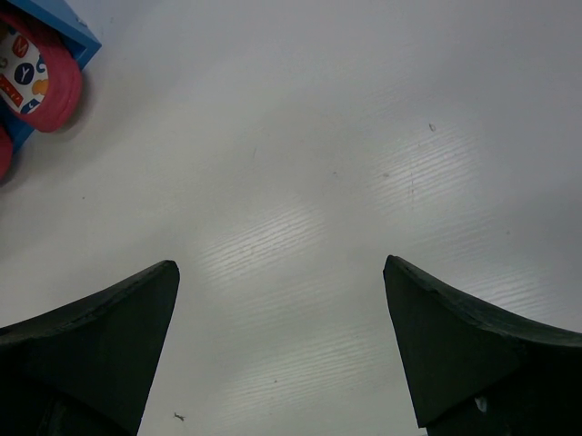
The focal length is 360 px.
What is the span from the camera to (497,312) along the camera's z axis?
0.088 metres

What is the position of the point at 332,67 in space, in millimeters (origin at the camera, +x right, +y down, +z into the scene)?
(36, -141, 330)

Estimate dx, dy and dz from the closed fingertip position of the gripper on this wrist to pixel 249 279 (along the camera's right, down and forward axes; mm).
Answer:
(-36, 37, 198)

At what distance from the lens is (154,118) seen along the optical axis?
0.380 m

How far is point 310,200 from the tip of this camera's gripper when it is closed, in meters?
0.189

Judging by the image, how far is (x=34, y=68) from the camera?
36.2 centimetres

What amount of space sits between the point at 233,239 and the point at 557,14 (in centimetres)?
33.2

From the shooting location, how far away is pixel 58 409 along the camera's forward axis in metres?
0.074

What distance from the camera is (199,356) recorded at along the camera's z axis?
0.360 meters

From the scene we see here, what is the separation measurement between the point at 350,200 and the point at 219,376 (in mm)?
214

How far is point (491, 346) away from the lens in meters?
0.070

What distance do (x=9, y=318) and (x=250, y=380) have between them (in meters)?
0.315

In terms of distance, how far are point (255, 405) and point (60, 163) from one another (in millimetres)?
346

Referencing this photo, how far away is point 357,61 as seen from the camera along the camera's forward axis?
0.324 metres

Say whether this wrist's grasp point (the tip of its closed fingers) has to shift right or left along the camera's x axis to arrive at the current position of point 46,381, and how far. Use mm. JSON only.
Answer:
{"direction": "left", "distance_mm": 44}

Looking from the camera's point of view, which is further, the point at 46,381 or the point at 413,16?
the point at 413,16

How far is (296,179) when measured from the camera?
337mm

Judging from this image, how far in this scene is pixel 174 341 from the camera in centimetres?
36.8

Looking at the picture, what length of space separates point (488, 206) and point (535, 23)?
152 mm

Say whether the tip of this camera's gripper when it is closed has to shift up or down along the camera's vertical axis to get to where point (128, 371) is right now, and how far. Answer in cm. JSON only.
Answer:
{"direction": "down", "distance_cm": 2.5}

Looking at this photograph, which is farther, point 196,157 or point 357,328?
point 196,157

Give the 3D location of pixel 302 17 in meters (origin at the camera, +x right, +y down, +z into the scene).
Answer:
(0.009, -0.193, 0.339)

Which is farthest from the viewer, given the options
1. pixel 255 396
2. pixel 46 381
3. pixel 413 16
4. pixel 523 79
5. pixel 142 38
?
pixel 142 38

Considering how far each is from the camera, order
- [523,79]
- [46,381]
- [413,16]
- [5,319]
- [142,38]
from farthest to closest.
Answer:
[5,319] > [142,38] > [413,16] > [523,79] > [46,381]

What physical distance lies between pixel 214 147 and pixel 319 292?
17.6cm

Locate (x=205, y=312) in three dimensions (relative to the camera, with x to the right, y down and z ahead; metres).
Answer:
(-0.087, 0.092, 0.359)
